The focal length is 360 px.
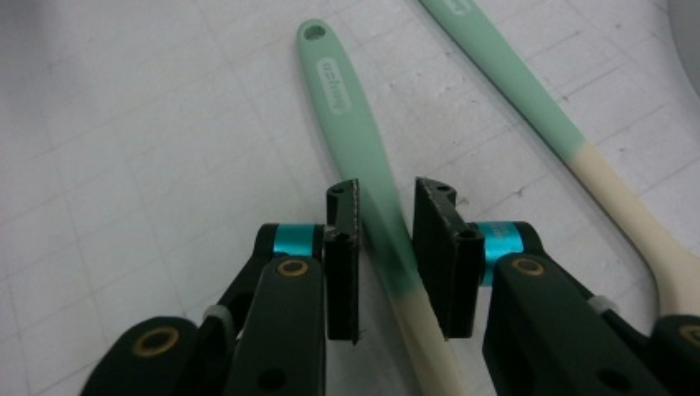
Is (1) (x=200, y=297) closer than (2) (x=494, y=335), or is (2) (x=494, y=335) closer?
(2) (x=494, y=335)

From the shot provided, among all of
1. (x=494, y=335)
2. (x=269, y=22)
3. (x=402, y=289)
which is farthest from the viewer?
(x=269, y=22)

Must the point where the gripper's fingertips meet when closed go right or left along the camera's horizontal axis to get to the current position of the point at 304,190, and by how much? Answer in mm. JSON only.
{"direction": "left", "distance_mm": 24}

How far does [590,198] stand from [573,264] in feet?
0.07

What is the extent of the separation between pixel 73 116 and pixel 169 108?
0.04 m

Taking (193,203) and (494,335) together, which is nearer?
(494,335)

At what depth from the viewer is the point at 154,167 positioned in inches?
4.93

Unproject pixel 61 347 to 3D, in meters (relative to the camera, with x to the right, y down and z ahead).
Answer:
(-0.085, 0.044, 0.105)

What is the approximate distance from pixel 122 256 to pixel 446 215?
0.334 feet

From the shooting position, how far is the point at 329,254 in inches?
2.78

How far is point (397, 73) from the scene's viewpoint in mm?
132

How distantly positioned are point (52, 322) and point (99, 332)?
1.6 centimetres

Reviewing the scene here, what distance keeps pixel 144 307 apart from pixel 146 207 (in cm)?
3.3

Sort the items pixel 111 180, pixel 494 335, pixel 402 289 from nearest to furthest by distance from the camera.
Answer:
pixel 494 335
pixel 402 289
pixel 111 180

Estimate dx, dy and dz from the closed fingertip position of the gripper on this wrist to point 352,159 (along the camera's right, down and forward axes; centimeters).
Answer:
(-0.8, -2.1, 0.5)

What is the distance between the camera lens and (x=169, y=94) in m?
0.14

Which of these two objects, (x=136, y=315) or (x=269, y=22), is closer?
(x=136, y=315)

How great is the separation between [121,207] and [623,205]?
0.515 ft

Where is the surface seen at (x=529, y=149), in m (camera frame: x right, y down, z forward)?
(0.059, -0.016, 0.116)

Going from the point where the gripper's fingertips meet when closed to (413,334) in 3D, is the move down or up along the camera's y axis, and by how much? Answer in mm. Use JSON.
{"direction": "down", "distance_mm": 29}

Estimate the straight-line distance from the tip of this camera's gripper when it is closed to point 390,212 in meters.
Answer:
0.009

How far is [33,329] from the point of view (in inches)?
4.25

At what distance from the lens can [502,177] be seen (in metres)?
0.11

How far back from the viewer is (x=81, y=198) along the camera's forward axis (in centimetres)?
12.3

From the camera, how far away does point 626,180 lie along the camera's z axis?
11.0cm

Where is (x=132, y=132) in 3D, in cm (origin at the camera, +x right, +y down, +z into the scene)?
(-8.0, -2.4, 13.1)

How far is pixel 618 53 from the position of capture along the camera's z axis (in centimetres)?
12.7
